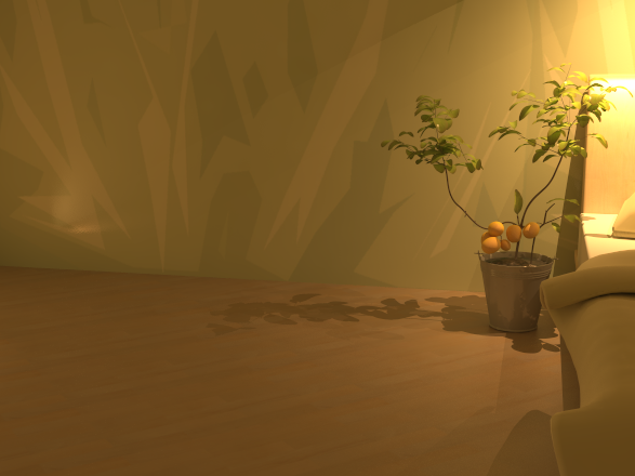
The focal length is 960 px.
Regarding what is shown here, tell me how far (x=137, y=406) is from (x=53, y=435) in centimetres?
29

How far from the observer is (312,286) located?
414 cm

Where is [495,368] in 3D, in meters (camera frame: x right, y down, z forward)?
(0.57, 0.42, 3.10)

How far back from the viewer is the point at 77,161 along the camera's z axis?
4.33 meters

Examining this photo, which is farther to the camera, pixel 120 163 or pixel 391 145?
pixel 120 163

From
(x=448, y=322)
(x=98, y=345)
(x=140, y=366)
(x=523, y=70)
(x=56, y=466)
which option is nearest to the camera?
(x=56, y=466)

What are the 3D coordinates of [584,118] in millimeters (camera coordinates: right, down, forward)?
(898, -401, 3284)

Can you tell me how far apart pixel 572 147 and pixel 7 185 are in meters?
2.57

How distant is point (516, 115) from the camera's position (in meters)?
3.87

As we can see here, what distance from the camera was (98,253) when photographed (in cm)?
440

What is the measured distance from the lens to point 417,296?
396 centimetres

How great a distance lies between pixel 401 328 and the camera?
3.53m

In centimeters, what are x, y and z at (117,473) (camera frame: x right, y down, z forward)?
(-49, 58, 233)

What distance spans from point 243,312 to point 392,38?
1.26 metres

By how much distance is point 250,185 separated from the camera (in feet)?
13.7

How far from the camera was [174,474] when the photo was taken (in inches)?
91.5

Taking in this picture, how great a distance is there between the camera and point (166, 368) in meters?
3.09

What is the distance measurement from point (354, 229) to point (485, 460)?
181cm

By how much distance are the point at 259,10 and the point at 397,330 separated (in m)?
1.48

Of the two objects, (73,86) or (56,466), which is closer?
(56,466)

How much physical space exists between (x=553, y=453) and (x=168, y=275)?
2.31 m

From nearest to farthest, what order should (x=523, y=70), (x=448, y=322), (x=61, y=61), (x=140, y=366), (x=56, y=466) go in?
1. (x=56, y=466)
2. (x=140, y=366)
3. (x=448, y=322)
4. (x=523, y=70)
5. (x=61, y=61)

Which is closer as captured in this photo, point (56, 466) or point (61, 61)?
point (56, 466)
